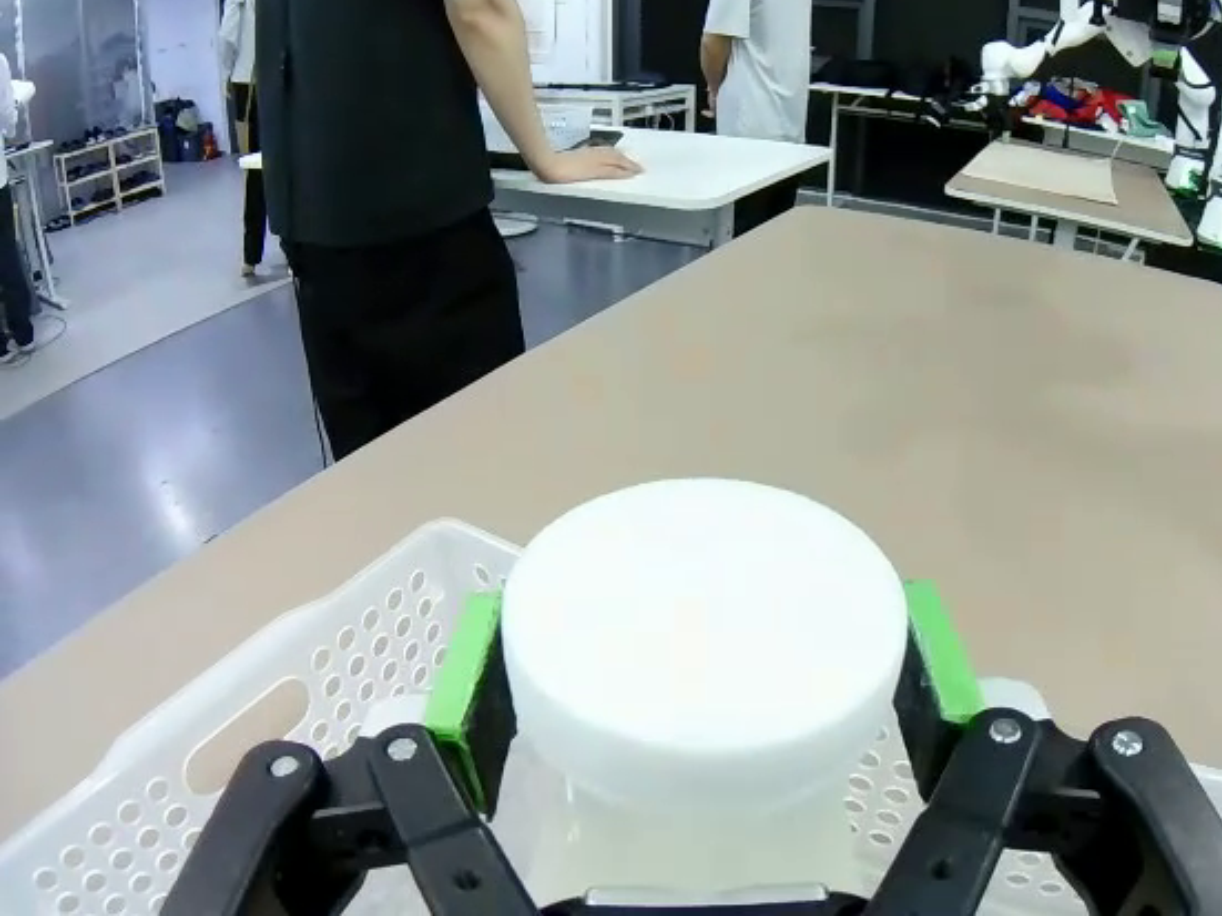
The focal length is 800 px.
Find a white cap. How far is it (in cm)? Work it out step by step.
Position in the image: (706, 628)
Opposite edges: (504, 645), (903, 645)
Span in pixels = 903 - 504 = 399 px
Actual span ≈ 5.5 cm
Distance = focal length × actual span / span in pixels = 800 × 5.5 / 399 = 11.0 cm
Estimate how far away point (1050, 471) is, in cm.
45.9
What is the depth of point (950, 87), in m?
3.90
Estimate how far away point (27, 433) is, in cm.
215.5
